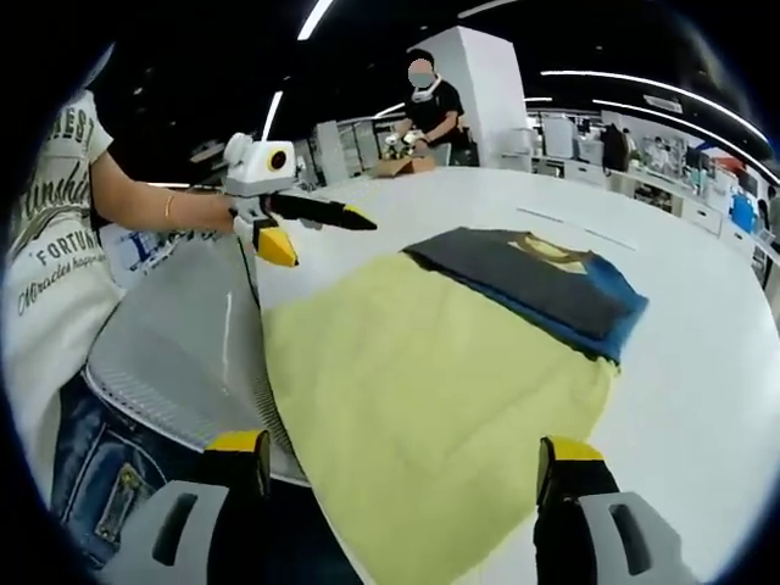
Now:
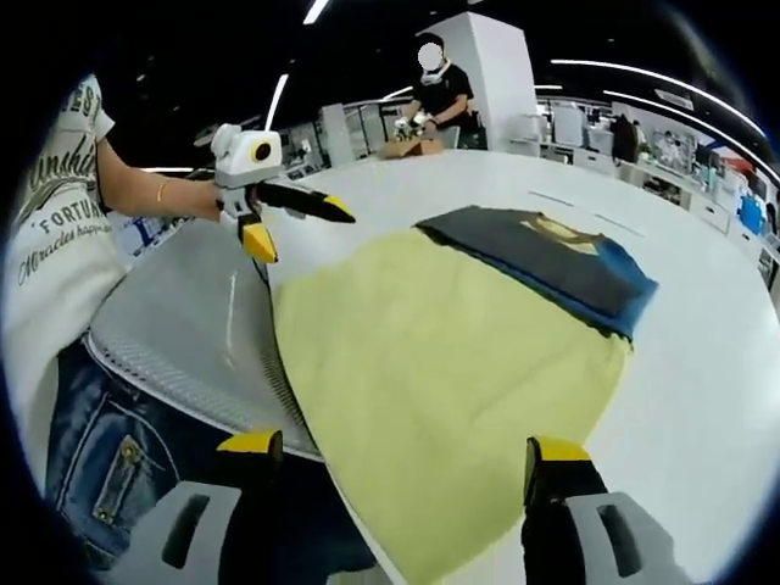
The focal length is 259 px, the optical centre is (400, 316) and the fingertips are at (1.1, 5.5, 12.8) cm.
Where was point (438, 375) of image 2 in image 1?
[422, 403]
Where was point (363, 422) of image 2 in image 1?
[348, 450]
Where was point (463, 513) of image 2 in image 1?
[447, 536]
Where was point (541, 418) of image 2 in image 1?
[525, 444]
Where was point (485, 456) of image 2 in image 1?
[469, 482]
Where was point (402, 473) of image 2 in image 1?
[386, 499]
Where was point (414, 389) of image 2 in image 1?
[399, 416]
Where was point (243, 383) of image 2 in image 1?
[235, 414]
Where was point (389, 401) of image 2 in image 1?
[374, 429]
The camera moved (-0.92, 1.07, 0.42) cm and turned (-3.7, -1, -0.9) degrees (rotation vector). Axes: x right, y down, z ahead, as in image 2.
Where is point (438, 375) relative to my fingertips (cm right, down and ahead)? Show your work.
Same point in image 1: (422, 403)
Lens distortion: small
Corrected for the turn = (422, 403) rotated by (3.7, 1, 0.9) degrees = (425, 385)
Shift in x = 425 - 438 = -13 px
Pixels from centre = 425 - 400 = 25 px
Depth = (focal length · move right - pixels from centre · move ahead) / shift = (259 · (-0.92) - 25 · 0.42) / (-13) = (-238.28 - 10.5) / (-13) = -248.78 / (-13) = 19.1 cm
Right of the camera = (x - centre x) · depth / focal length = (438 - 400) · 19.1 / 259 = 2.8 cm
Down from the camera = (y - centre y) · depth / focal length = (375 - 316) · 19.1 / 259 = 4.4 cm
From the fingertips = (right, down, depth) - fingertips = (2.8, 4.4, 19.1) - (1.1, 5.5, 12.8) = (1.7, -1.1, 6.3) cm
If I closed now, would that point be between the fingertips? no
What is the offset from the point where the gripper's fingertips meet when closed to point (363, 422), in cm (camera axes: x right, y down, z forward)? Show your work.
Same point in image 1: (348, 450)
Lens distortion: too large to triangulate
Depth ≈ 16.6 cm
Right of the camera ≈ -2.5 cm
Down from the camera ≈ 7.3 cm
From the fingertips = (right, down, depth) - fingertips = (-2.5, 7.3, 16.6) - (1.1, 5.5, 12.8) = (-3.6, 1.8, 3.8) cm
If I closed now, would that point be between the fingertips? no
